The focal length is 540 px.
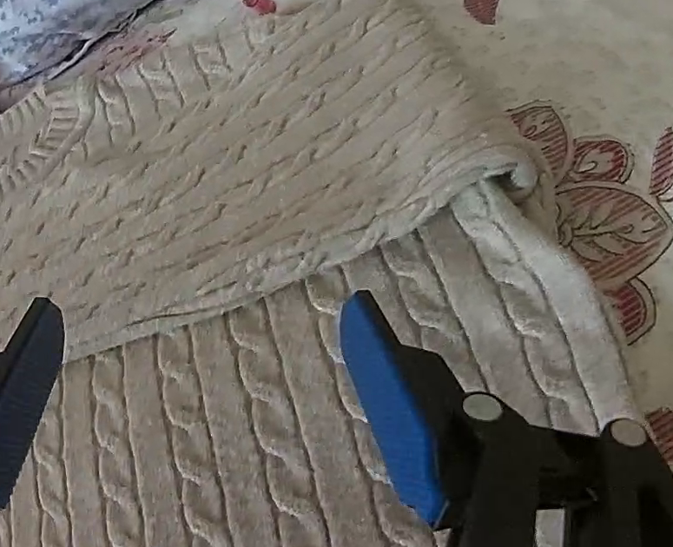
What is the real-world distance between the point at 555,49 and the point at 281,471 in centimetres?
19.6

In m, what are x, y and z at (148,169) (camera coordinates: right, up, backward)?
(-0.086, 0.047, -0.230)

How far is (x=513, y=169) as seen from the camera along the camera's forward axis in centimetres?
15.7

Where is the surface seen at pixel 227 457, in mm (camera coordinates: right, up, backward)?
(-30, -56, -152)

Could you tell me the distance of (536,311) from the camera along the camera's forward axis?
146 mm

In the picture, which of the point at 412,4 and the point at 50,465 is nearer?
the point at 50,465

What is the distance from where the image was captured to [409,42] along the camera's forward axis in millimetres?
201

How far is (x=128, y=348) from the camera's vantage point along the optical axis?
0.598 feet

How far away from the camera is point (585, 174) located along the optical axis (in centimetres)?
17.6

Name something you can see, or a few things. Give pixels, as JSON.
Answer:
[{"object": "cream cable-knit sweater", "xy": [231, 385]}]

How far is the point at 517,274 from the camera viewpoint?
5.93 inches

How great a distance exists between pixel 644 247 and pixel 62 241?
9.38 inches

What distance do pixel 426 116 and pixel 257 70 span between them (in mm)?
94

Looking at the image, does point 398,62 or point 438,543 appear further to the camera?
point 398,62

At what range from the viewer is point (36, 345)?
0.295ft

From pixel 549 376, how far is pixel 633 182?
77 mm

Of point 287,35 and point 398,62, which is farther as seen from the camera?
point 287,35

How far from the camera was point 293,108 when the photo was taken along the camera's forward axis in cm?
20.9
